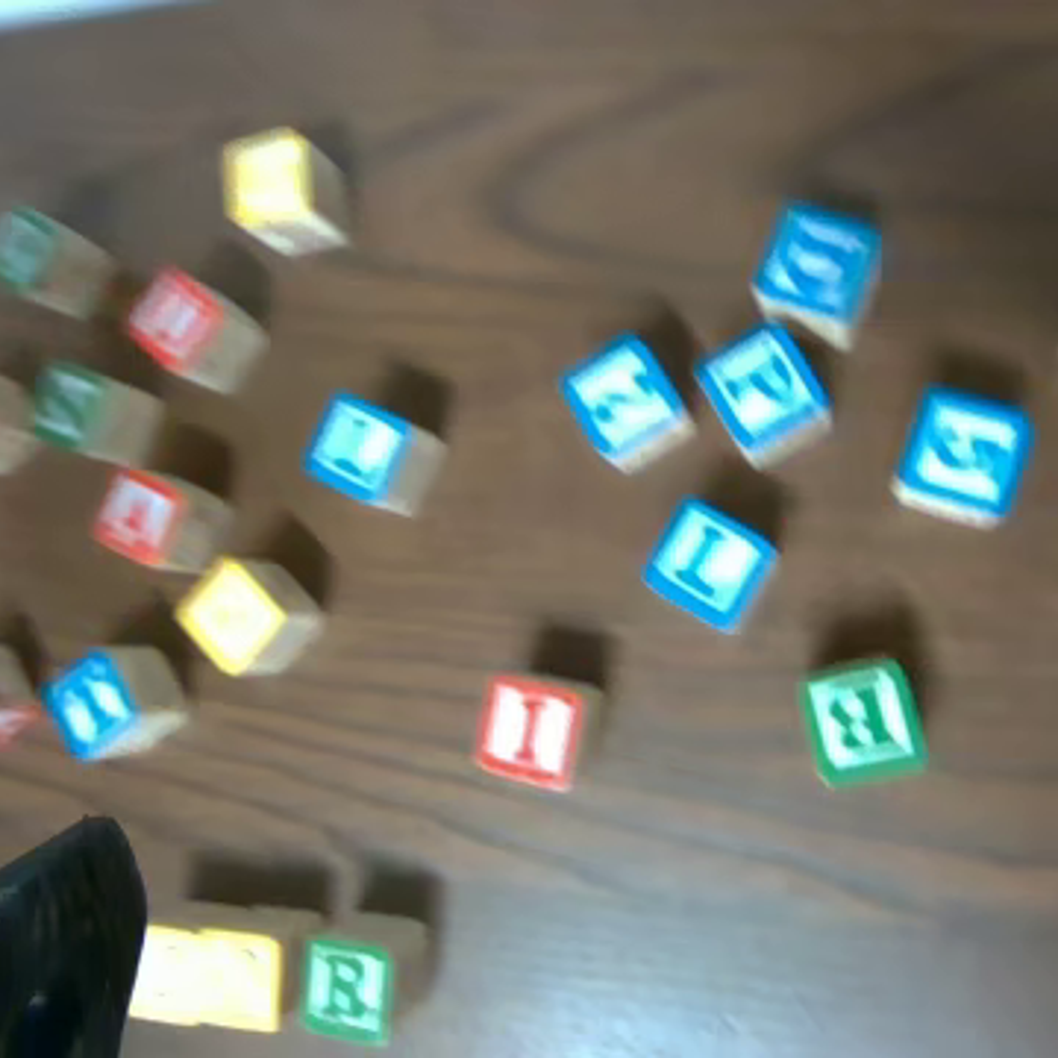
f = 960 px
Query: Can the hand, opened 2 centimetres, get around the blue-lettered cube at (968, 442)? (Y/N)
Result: N
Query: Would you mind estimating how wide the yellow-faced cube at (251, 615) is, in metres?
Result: 0.044 metres
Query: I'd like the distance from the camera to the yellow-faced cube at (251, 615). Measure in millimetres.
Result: 329 millimetres
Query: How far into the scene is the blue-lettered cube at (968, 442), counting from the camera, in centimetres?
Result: 27.6 centimetres
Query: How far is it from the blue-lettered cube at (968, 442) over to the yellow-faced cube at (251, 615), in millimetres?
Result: 239 millimetres
